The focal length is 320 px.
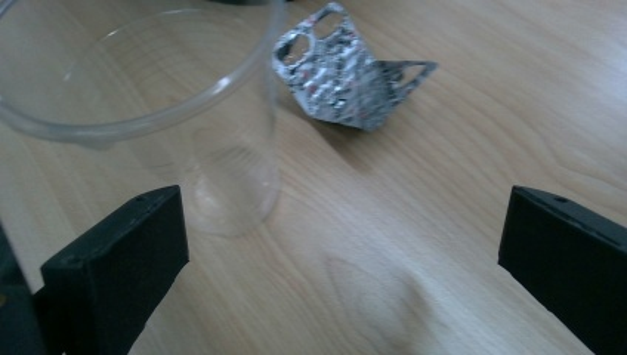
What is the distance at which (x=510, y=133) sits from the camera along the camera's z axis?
0.170 m

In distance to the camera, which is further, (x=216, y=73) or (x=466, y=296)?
(x=216, y=73)

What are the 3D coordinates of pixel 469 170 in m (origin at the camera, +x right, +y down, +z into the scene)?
(0.079, -0.004, 0.160)

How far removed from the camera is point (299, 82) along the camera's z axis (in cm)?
17.0

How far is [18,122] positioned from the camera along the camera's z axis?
18.1cm

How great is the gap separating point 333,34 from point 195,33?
9.8 cm

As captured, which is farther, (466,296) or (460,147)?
(460,147)

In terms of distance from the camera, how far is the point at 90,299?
0.055 metres

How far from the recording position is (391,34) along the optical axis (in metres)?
0.209

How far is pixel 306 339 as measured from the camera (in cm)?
12.6

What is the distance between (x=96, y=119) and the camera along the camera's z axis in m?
0.182

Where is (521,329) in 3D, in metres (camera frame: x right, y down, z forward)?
(0.083, 0.060, 0.127)

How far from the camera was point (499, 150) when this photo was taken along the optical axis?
16.6cm

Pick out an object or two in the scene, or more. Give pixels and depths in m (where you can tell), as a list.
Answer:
- blister pack [340, 73]: 0.182 m
- cup [148, 111]

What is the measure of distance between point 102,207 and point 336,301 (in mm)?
120

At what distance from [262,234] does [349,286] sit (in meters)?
0.045

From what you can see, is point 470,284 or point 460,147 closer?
point 470,284

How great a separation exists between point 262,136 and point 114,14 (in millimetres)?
157
